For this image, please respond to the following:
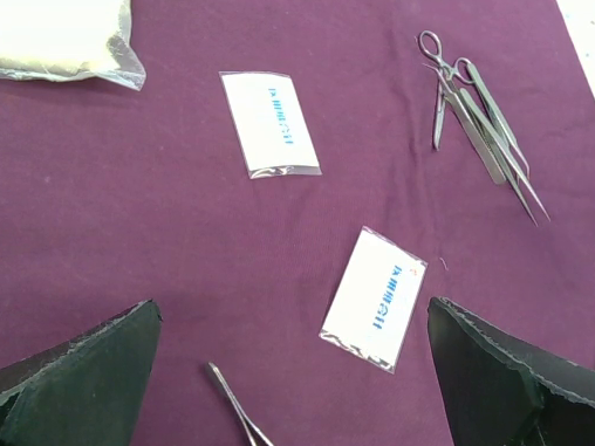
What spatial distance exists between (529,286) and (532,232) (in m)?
0.050

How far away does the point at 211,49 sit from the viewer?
27.9cm

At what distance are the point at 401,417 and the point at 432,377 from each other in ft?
0.109

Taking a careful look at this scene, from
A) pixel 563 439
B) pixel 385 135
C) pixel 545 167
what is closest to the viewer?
pixel 563 439

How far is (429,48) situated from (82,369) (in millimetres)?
374

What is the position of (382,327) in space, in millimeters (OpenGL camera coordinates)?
(49, -60, -258)

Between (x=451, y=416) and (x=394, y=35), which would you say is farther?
(x=394, y=35)

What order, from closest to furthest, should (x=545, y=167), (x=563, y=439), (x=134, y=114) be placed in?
(x=563, y=439), (x=134, y=114), (x=545, y=167)

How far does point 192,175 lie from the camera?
0.798 feet

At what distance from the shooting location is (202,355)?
0.695 ft

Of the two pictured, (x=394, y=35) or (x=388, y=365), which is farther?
(x=394, y=35)

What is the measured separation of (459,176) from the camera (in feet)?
1.122

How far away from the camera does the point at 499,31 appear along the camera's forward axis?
0.455 meters

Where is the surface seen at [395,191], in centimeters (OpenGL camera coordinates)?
(6.6, 2.1, -30.5)

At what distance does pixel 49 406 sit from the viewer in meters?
0.086

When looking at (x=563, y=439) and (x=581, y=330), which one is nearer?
(x=563, y=439)

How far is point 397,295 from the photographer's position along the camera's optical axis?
0.269 meters

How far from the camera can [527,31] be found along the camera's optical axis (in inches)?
19.09

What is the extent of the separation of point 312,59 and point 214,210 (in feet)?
0.458

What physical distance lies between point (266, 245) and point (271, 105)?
0.092m

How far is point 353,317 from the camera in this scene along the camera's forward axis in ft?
0.829

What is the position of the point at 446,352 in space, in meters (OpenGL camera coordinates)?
(0.042, -0.037, -0.126)

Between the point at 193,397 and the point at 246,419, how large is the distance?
2.6cm
